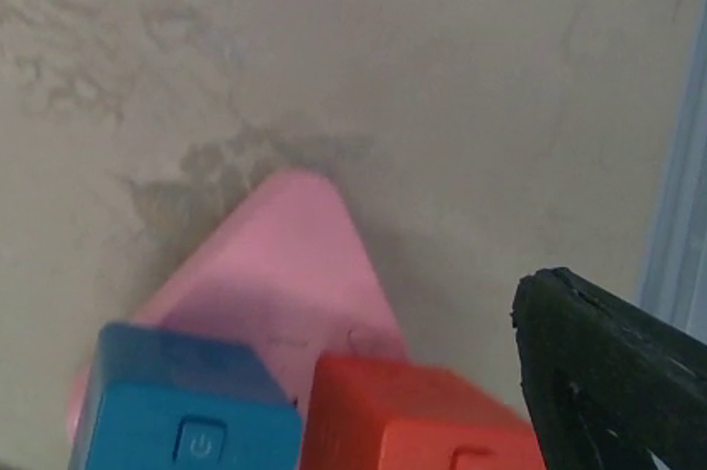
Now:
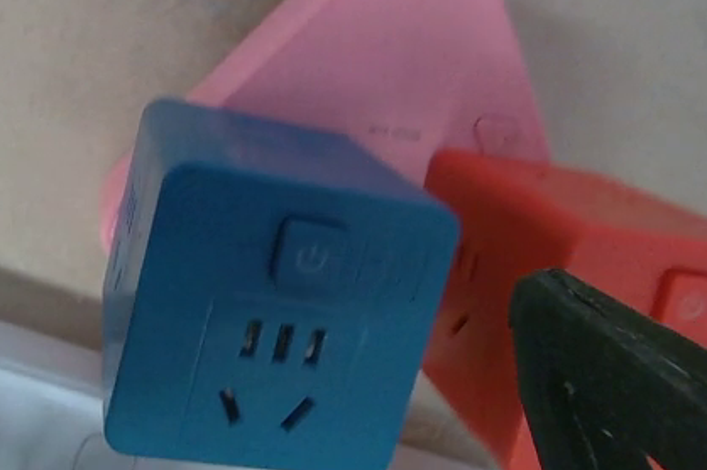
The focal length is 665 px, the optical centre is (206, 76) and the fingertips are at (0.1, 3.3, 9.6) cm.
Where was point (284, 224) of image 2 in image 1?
[182, 424]
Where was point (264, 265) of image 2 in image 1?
[169, 454]
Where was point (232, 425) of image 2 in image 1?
out of view
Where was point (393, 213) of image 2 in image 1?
[258, 414]
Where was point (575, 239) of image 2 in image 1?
[383, 430]
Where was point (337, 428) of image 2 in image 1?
out of view
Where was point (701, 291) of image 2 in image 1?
[480, 466]
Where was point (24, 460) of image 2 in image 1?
out of view
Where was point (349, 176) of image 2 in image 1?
[233, 386]
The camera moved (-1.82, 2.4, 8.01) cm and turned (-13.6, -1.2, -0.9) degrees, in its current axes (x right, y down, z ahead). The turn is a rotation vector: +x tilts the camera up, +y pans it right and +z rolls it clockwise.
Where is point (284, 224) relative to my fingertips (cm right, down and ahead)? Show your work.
Match in image 1: (182, 424)
Lens distortion: small
Without the rotation = (182, 424) rotated by (13.6, 1.2, 0.9) degrees = (194, 242)
Parallax in x = 194 - 284 = -90 px
Pixels from centre = 194 - 206 = -12 px
Depth = (focal length · move right - pixels from centre · move ahead) / parallax = (665 · (-1.82) - (-12) · 8.01) / (-90) = (-1210.3 - (-96.12)) / (-90) = -1114.18 / (-90) = 12.4 cm
Right of the camera = (x - centre x) · depth / focal length = (284 - 206) · 12.4 / 665 = 1.5 cm
Down from the camera = (y - centre y) · depth / focal length = (224 - 76) · 12.4 / 665 = 2.8 cm
From the fingertips = (right, down, depth) - fingertips = (1.5, 2.8, 12.4) - (0.1, 3.3, 9.6) = (1.4, -0.5, 2.8) cm
Between the fingers? no
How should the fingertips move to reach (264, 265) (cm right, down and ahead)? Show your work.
Match in image 1: (169, 454)
Lens distortion: small
Without the rotation = (169, 454) rotated by (13.6, 1.2, 0.9) degrees = (182, 266)
Parallax in x = 182 - 264 = -82 px
Pixels from centre = 182 - 206 = -24 px
Depth = (focal length · move right - pixels from centre · move ahead) / parallax = (665 · (-1.82) - (-24) · 8.01) / (-82) = (-1210.3 - (-192.24)) / (-82) = -1018.06 / (-82) = 12.4 cm
Right of the camera = (x - centre x) · depth / focal length = (264 - 206) · 12.4 / 665 = 1.1 cm
Down from the camera = (y - centre y) · depth / focal length = (265 - 76) · 12.4 / 665 = 3.5 cm
From the fingertips = (right, down, depth) - fingertips = (1.1, 3.5, 12.4) - (0.1, 3.3, 9.6) = (1.0, 0.2, 2.8) cm
Between the fingers? no
